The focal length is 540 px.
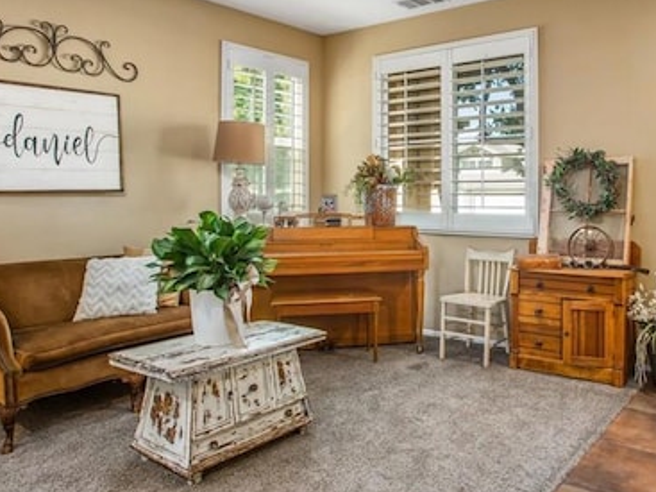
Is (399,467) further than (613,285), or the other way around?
(613,285)

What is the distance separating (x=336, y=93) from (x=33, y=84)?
250cm

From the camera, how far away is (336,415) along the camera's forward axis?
3.07 m

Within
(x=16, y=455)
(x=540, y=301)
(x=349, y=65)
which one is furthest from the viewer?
(x=349, y=65)

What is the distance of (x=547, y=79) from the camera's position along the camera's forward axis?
381 cm

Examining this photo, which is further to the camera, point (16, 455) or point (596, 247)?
point (596, 247)

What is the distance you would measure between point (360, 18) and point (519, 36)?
1.47 m

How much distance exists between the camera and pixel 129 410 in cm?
335

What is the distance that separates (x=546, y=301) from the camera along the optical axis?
345 centimetres

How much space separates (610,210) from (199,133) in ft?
10.4

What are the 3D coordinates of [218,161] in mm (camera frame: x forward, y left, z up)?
(4350, 806, 656)

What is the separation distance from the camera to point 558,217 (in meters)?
3.78

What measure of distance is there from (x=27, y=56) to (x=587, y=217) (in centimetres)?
375

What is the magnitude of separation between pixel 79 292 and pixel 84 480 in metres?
1.37

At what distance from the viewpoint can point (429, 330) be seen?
4.67 m

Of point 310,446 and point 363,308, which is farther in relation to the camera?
point 363,308

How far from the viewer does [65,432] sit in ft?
10.2

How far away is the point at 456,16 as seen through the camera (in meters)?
4.27

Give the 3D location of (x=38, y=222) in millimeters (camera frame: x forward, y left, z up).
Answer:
(3759, 1764, 162)

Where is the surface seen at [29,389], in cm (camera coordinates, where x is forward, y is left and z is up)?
(302, 142, -69)

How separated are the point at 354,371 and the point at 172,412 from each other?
1.57 m

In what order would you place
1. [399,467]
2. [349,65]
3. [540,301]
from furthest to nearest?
[349,65] > [540,301] > [399,467]

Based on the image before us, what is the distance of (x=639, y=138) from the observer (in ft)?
11.1
